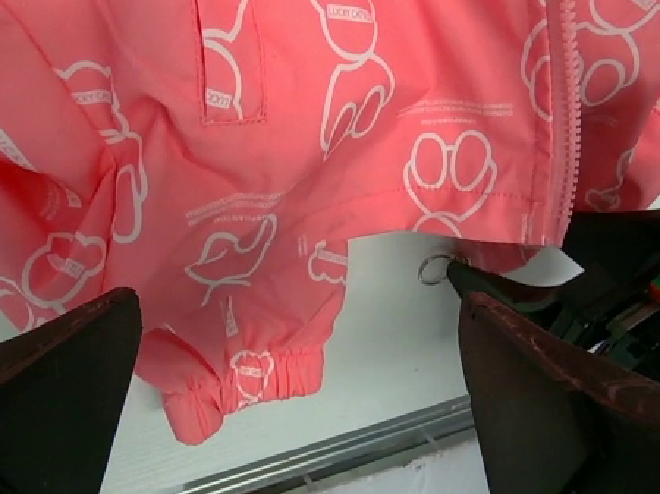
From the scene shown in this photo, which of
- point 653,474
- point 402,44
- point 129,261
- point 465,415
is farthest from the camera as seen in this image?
point 465,415

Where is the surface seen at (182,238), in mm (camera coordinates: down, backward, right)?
(-3, -189, -48)

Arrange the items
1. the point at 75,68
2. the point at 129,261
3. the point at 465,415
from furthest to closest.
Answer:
the point at 465,415 → the point at 129,261 → the point at 75,68

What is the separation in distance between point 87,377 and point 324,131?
11.0 centimetres

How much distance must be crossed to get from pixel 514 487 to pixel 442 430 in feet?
1.015

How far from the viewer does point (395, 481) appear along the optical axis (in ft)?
1.314

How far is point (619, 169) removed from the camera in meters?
0.271

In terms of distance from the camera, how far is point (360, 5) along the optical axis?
0.619 ft

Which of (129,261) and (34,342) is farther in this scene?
(129,261)

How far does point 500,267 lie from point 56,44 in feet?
0.768

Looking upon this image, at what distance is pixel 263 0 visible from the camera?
6.40 inches

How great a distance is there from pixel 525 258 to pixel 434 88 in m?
0.116

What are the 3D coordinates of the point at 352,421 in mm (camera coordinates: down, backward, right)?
(108, -360, 14)

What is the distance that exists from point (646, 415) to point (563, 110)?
155 millimetres

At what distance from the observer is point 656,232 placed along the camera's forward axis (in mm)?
267

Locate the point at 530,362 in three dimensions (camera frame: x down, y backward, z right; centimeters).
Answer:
(2.0, -9.9, 3.4)

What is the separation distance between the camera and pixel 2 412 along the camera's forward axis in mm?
86

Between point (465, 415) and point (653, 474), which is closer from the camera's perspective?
point (653, 474)

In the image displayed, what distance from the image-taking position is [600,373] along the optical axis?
9.1 cm

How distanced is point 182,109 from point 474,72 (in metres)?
0.112

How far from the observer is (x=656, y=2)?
0.207 metres

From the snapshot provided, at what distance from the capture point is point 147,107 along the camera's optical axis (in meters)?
0.165

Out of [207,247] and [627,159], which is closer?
[207,247]
